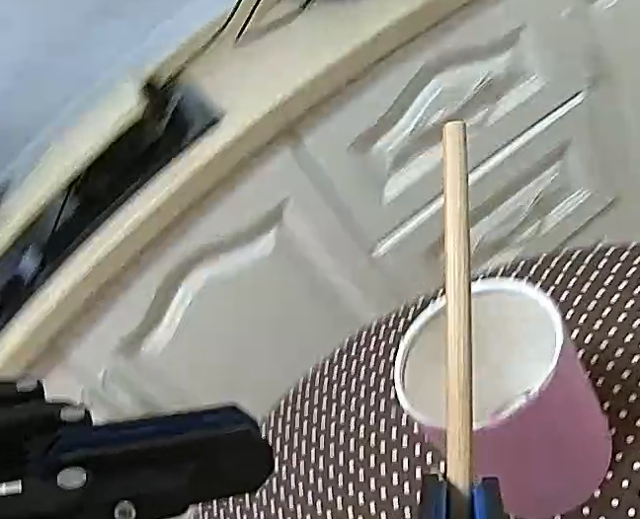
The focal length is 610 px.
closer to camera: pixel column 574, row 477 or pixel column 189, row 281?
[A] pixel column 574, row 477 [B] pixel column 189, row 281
A
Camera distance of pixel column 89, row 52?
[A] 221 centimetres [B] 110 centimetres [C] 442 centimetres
B
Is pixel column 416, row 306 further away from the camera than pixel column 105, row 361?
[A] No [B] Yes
A
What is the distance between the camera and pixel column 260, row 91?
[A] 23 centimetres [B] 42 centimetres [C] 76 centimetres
C
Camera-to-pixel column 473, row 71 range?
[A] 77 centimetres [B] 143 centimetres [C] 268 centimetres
A
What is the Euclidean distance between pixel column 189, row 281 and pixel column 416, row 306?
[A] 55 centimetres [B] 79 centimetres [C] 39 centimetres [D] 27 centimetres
C
